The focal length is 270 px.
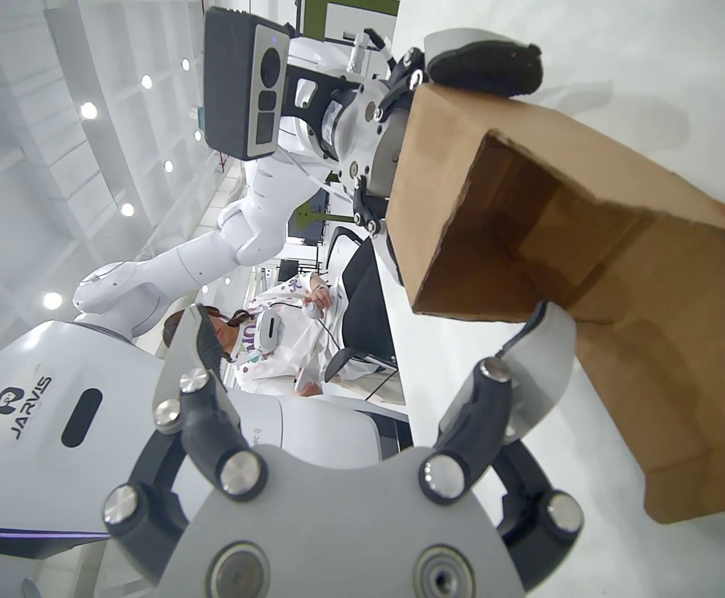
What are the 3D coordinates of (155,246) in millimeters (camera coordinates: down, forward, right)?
(-678, 5084, -3845)

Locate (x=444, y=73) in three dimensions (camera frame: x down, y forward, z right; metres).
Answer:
(-0.087, 0.109, 0.037)

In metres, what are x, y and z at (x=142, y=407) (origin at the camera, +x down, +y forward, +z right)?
(0.170, 0.343, -0.284)

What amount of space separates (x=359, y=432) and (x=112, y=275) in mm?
529

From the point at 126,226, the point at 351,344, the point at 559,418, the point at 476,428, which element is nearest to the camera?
the point at 476,428

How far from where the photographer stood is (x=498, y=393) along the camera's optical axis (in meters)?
0.070

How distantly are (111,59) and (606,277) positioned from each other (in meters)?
6.233

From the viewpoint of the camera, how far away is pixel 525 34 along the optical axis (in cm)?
15.6

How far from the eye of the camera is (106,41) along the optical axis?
3.543 meters

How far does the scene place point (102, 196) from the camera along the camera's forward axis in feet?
13.354

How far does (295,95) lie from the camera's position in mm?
186

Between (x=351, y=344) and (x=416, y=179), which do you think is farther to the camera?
(x=351, y=344)

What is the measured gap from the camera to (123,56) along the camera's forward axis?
387.6 cm

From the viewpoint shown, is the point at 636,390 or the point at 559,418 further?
the point at 559,418

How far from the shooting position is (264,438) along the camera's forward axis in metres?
0.406

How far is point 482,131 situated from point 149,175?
6.375 metres

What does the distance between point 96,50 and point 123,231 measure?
2675 mm

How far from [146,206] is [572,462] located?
6336 mm

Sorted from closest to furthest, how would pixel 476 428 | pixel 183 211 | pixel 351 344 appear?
pixel 476 428, pixel 351 344, pixel 183 211

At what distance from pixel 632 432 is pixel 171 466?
163mm

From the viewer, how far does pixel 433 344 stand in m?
0.284

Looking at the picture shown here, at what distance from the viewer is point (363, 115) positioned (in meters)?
0.180
